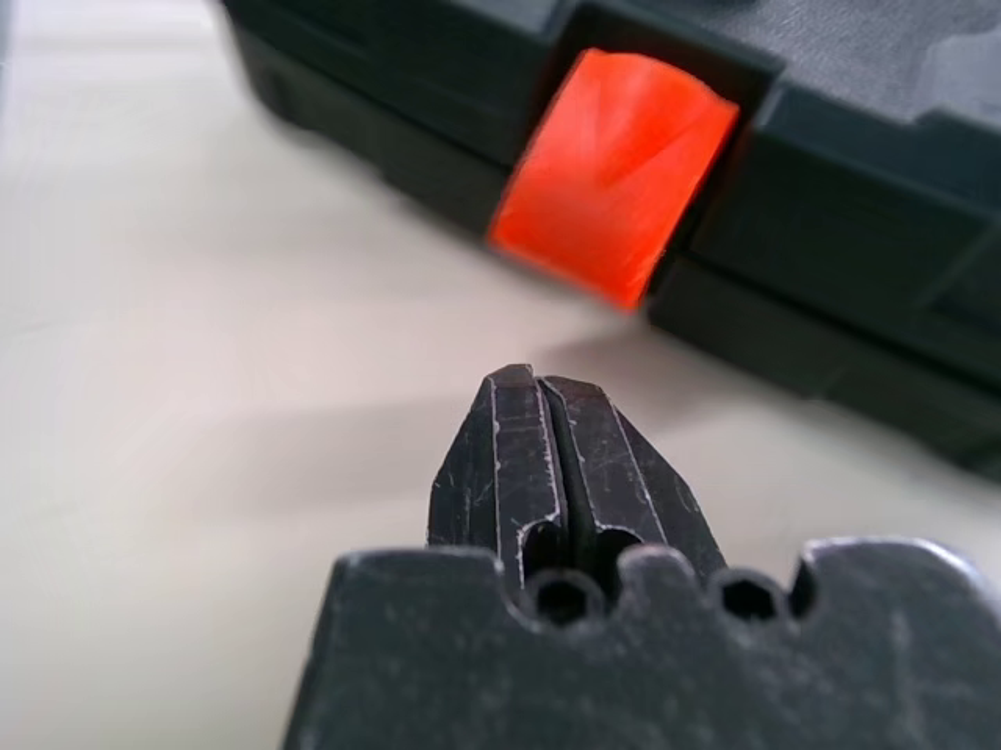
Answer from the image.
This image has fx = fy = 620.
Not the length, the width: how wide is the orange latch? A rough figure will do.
26 mm
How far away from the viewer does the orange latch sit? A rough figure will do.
95 mm
